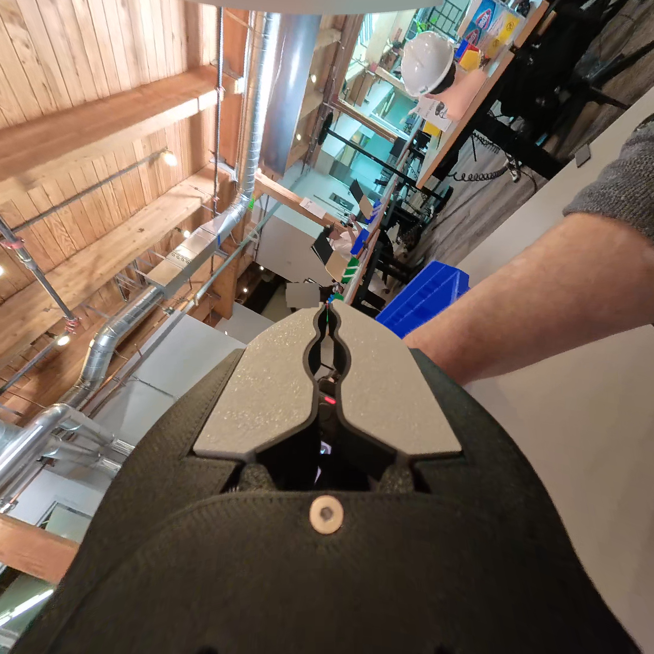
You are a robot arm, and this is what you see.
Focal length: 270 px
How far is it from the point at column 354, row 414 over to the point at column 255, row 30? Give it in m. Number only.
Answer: 4.22
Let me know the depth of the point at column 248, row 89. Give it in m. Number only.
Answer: 3.24
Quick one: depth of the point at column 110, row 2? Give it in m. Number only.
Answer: 2.12
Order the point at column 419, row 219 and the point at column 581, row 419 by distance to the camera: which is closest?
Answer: point at column 581, row 419
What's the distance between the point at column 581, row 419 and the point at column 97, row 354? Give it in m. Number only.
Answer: 3.80
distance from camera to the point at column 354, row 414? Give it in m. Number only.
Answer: 0.07
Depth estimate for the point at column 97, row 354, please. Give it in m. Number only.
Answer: 2.94
